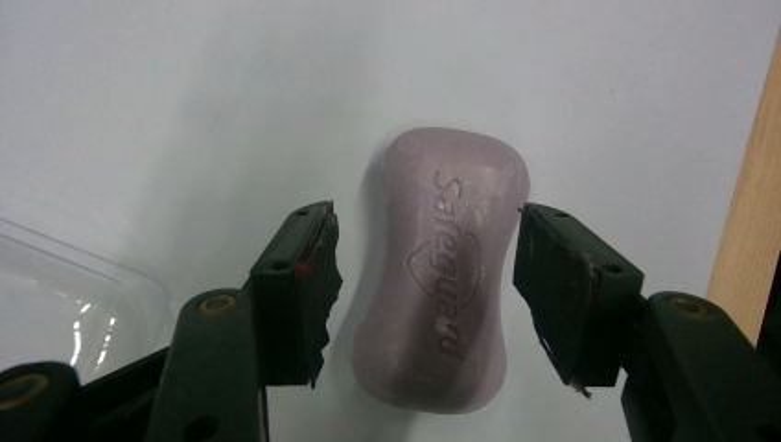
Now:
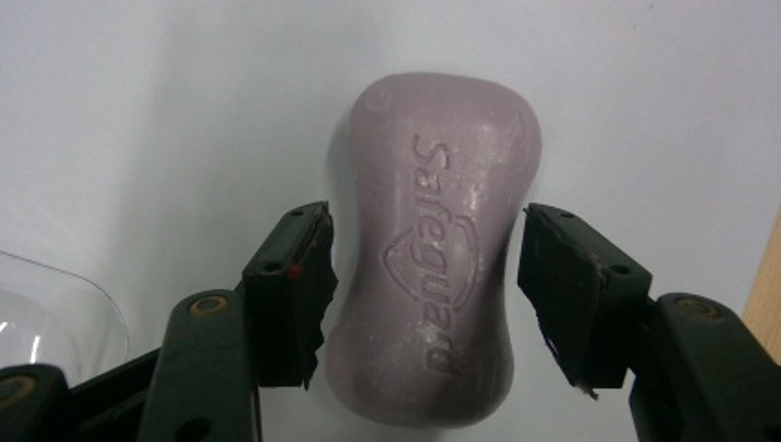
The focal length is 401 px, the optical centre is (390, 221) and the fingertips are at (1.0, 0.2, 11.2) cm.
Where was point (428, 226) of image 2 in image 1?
[443, 240]
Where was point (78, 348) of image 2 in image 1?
[139, 332]
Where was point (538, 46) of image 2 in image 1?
[528, 114]
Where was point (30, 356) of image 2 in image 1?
[106, 335]
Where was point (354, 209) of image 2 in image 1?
[384, 227]
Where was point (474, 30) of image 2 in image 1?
[479, 99]
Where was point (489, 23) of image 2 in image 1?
[490, 95]
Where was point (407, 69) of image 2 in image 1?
[430, 124]
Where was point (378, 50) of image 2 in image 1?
[404, 109]
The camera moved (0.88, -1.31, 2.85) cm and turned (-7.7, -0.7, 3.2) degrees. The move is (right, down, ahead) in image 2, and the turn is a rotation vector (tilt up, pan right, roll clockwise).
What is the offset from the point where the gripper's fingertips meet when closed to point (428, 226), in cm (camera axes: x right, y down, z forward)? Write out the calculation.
Match in image 1: (443, 240)
Lens distortion: small
Without the rotation = (443, 240) rotated by (7.7, 0.7, -3.2) degrees = (448, 183)
Shift in y = 183 - 226 = -43 px
Pixels from centre = 183 - 221 = -38 px
Depth = (focal length * move down - pixels from centre * move ahead) / shift = (401 * (-1.31) - (-38) * 2.85) / (-43) = (-525.31 - (-108.3)) / (-43) = -417.01 / (-43) = 9.7 cm
Right of the camera = (x - centre x) * depth / focal length = (428 - 390) * 9.7 / 401 = 0.9 cm
Down from the camera = (y - centre y) * depth / focal length = (226 - 221) * 9.7 / 401 = 0.1 cm
From the fingertips = (right, down, depth) - fingertips = (0.9, 0.1, 9.7) - (1.0, 0.2, 11.2) = (-0.1, -0.1, -1.5) cm
Between the fingers? yes
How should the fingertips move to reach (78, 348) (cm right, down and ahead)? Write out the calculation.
Match in image 1: (139, 332)
Lens distortion: small
Without the rotation = (139, 332) rotated by (7.7, 0.7, -3.2) degrees = (158, 288)
Shift in x = 158 - 78 = 80 px
Pixels from centre = 158 - 390 = -232 px
Depth = (focal length * move right - pixels from centre * move ahead) / shift = (401 * 0.88 - (-232) * 2.85) / 80 = (352.88 - (-661.2)) / 80 = 1014.08 / 80 = 12.7 cm
Right of the camera = (x - centre x) * depth / focal length = (78 - 390) * 12.7 / 401 = -9.9 cm
Down from the camera = (y - centre y) * depth / focal length = (348 - 221) * 12.7 / 401 = 4.0 cm
From the fingertips = (right, down, depth) - fingertips = (-9.9, 4.0, 12.7) - (1.0, 0.2, 11.2) = (-10.9, 3.8, 1.5) cm
Between the fingers? no
